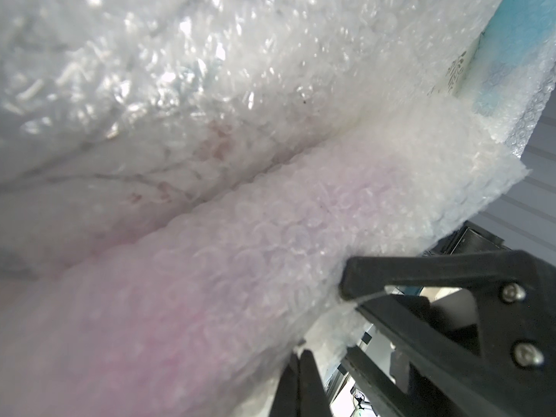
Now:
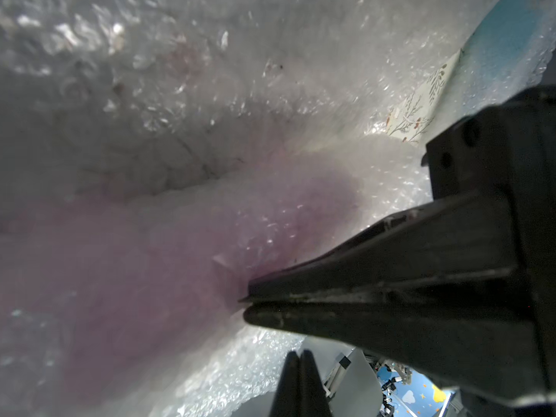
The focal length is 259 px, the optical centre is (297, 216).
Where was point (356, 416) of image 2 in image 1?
hidden
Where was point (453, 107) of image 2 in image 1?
[473, 94]
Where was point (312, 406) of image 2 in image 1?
on the gripper
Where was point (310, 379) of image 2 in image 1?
on the gripper
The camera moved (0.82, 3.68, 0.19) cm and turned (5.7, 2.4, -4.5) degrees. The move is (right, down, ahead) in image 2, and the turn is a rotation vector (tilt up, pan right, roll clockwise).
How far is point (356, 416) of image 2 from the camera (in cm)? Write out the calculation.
In image 1: hidden, so can't triangulate
Estimated depth: about 105.2 cm
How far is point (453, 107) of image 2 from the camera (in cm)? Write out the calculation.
In image 1: (473, 94)
Lens distortion: small, but non-square pixels can throw off triangulation
Estimated depth: about 29.6 cm
